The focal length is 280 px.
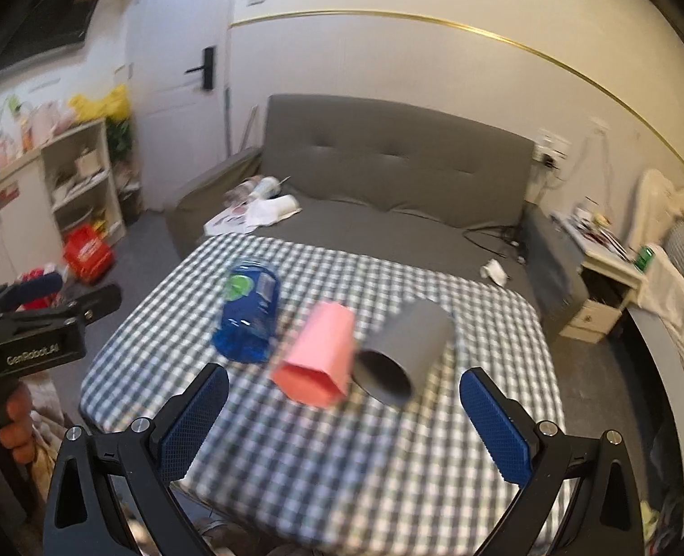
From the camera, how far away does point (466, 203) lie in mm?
1011

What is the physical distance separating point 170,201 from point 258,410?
2.729 feet

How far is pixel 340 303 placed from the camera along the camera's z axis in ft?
1.188

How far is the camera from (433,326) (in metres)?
0.256

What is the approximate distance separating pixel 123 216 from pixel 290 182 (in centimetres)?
133.9

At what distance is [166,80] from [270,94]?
76.2 cm

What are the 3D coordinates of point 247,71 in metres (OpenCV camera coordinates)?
(-0.454, -0.996, 1.014)

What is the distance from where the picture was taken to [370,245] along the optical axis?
873mm

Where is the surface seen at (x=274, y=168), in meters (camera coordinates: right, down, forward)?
(-0.299, -0.487, 1.146)

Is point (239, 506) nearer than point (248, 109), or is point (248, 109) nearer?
point (239, 506)

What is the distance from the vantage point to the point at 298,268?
0.415m

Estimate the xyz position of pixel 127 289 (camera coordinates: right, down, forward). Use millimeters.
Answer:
(-1035, 44, 1050)

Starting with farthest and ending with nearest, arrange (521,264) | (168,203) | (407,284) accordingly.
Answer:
(521,264) → (168,203) → (407,284)

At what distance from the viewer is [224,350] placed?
260mm

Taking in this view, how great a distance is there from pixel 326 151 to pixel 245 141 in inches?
19.23

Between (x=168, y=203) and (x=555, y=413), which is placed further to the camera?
(x=168, y=203)

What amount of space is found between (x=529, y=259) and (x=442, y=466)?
3.045 feet

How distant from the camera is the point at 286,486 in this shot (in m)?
0.179

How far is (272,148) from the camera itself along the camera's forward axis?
1112mm

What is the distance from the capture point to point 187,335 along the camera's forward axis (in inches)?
11.55

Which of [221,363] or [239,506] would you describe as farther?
[221,363]

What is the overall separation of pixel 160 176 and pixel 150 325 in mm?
1705

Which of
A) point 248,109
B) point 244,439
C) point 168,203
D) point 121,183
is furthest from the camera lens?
point 121,183
